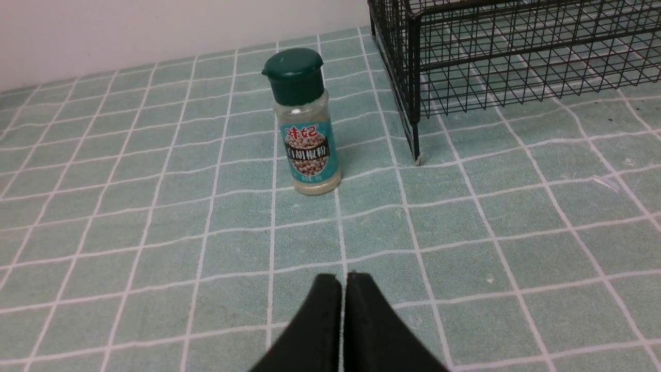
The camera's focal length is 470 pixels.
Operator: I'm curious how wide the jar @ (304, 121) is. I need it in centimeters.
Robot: 3.4 centimeters.
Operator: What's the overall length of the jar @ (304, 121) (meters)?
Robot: 0.104 meters.
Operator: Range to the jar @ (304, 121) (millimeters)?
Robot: 303 millimeters.
